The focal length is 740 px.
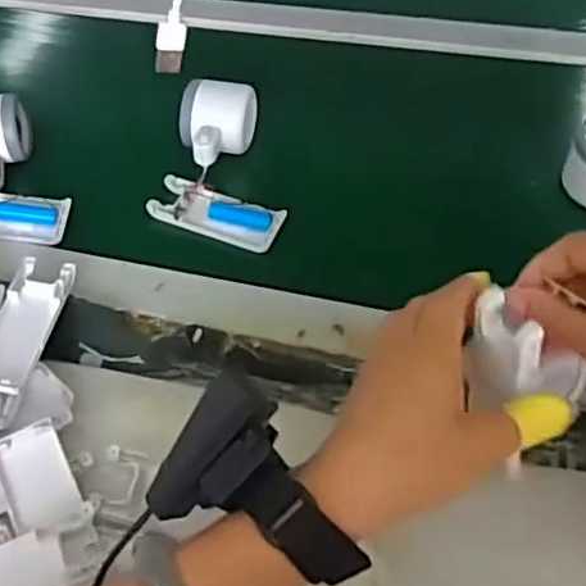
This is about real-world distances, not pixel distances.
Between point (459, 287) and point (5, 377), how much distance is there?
0.275 metres

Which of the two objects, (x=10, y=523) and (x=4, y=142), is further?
(x=4, y=142)

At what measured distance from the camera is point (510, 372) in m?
0.392

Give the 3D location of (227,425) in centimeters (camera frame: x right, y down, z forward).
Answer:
(-3.1, 5.8, 34.5)

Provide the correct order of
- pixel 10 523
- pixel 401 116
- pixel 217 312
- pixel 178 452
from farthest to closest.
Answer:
pixel 401 116, pixel 217 312, pixel 10 523, pixel 178 452

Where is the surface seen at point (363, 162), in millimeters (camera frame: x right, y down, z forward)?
(82, -156, 873)

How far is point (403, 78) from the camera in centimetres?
84.6

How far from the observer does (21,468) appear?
0.428 metres

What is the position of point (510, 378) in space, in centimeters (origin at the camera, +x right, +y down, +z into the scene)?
(10.7, 4.0, 39.3)

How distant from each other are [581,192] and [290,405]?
287 mm

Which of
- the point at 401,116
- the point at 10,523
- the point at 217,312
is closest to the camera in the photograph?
the point at 10,523

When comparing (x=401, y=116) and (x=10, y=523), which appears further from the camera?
(x=401, y=116)

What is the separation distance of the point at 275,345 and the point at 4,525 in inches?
7.75

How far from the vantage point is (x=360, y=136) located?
86.9cm

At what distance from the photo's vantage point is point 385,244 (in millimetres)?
891

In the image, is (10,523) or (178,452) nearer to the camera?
(178,452)

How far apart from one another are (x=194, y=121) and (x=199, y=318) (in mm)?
164

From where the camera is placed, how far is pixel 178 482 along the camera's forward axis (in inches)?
13.62

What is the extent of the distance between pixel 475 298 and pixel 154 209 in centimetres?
27.0

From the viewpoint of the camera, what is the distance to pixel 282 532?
0.336 metres

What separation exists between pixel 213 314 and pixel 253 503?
20.8 cm

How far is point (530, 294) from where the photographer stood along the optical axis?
40.4 cm

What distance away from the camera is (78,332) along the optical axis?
1.664ft
